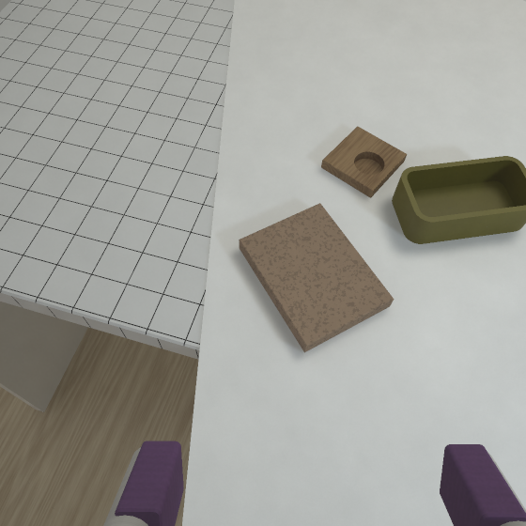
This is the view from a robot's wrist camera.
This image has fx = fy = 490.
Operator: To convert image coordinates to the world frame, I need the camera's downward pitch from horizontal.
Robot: 59°.
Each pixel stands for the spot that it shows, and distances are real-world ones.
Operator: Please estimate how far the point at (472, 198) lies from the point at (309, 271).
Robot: 195 mm.
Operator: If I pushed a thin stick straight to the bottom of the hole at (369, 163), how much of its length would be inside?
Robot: 10 mm.
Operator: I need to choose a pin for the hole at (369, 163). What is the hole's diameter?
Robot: 31 mm.
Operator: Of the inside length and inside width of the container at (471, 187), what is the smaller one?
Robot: 55 mm.
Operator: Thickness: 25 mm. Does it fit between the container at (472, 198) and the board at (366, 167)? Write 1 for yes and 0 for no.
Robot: 0
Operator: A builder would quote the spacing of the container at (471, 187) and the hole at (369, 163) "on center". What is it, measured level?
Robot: 99 mm.
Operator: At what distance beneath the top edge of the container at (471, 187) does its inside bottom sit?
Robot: 31 mm.
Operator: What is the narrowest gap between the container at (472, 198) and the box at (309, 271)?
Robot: 59 mm.
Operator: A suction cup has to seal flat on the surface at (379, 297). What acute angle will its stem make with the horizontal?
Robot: 90°.
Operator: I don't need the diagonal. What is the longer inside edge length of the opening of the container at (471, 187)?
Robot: 113 mm.
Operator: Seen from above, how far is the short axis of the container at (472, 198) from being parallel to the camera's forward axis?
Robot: 9°.
